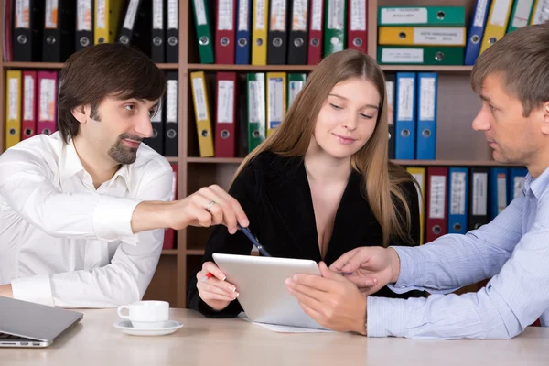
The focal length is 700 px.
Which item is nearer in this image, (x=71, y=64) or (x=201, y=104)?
(x=71, y=64)

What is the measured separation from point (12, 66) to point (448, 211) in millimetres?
1999

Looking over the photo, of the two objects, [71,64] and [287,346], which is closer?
[287,346]

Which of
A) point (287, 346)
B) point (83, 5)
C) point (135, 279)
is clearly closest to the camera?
point (287, 346)

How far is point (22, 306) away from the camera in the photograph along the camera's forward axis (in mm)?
1275

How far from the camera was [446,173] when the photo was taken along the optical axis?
3023 mm

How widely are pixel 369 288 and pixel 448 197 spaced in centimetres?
160

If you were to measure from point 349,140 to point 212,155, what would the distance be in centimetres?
128

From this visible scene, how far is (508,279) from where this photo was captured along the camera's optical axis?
126cm

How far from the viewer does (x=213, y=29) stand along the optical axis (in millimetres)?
3092

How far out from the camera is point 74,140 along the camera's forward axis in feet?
6.71

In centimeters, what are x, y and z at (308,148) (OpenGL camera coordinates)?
(10, 10, -202)

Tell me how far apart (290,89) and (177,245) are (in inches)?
33.4

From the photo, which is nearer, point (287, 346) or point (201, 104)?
point (287, 346)

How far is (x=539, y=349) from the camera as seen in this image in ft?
3.91

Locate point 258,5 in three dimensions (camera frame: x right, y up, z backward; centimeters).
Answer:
(-7, 76, -299)

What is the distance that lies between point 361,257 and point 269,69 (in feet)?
5.44

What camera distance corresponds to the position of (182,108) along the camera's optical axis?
3020mm

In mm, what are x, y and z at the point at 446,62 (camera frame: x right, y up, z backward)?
(742, 520, -3020)

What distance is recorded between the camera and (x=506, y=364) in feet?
3.56

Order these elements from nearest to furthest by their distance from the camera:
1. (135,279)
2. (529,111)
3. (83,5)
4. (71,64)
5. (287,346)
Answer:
(287,346), (529,111), (135,279), (71,64), (83,5)

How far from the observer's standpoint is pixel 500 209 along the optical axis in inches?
118

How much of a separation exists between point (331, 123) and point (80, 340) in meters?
0.96
